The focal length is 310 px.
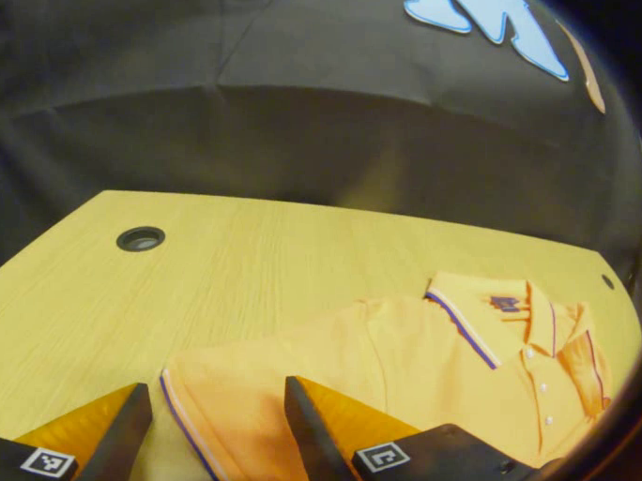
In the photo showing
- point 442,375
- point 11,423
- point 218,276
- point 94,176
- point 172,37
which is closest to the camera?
point 11,423

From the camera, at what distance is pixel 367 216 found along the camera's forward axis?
44.8 centimetres

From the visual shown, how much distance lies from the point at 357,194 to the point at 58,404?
47.4 centimetres

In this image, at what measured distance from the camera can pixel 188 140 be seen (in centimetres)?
42.5

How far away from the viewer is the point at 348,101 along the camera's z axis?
40.8cm

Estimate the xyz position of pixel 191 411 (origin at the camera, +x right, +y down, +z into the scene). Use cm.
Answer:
(-6.5, 11.2, 13.4)

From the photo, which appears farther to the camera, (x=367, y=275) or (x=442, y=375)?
(x=367, y=275)

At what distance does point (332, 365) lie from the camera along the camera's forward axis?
0.19m

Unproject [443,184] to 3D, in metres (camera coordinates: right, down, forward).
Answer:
(0.214, -0.103, 0.472)

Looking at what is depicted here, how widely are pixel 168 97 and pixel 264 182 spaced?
0.22 m

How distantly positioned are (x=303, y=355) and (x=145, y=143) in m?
0.45

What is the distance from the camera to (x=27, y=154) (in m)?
0.37

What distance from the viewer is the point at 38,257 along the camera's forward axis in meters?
0.21

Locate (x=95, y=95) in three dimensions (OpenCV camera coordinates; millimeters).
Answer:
(-359, -304, 354)

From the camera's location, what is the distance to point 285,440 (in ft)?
0.43

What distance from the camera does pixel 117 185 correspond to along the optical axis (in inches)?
17.73

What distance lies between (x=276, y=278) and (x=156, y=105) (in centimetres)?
38.0

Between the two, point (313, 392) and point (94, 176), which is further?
point (94, 176)

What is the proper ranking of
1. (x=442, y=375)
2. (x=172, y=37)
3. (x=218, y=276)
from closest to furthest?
(x=442, y=375), (x=218, y=276), (x=172, y=37)

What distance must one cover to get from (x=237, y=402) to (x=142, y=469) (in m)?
0.07

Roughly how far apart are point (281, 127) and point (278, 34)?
17.6cm

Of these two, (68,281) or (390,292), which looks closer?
(68,281)

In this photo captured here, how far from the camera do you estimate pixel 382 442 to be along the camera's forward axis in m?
0.09
